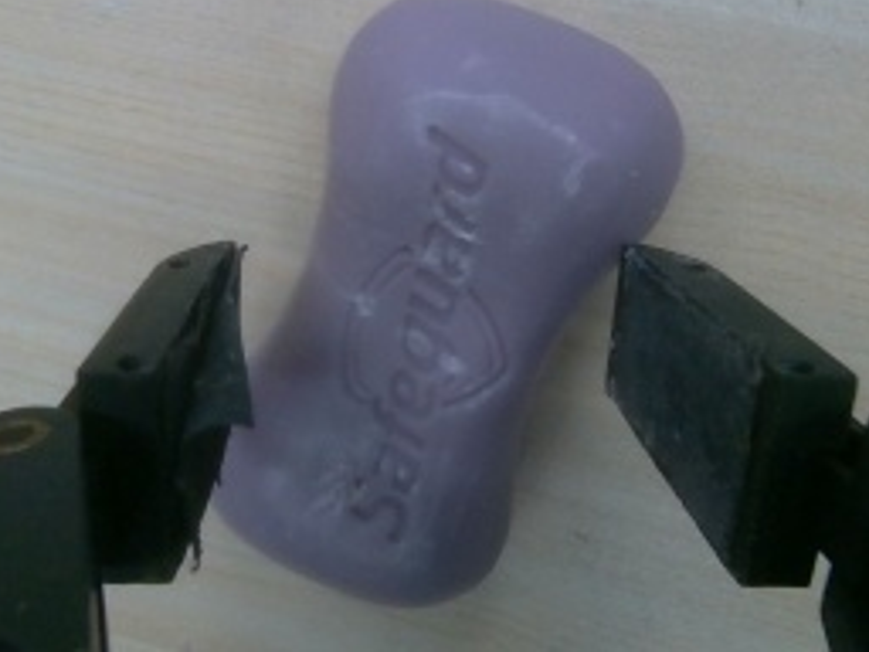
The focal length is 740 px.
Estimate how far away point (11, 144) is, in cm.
14.2
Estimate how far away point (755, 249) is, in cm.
12.5
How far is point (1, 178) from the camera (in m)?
0.143
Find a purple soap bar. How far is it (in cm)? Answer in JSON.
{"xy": [507, 127], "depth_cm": 9.8}
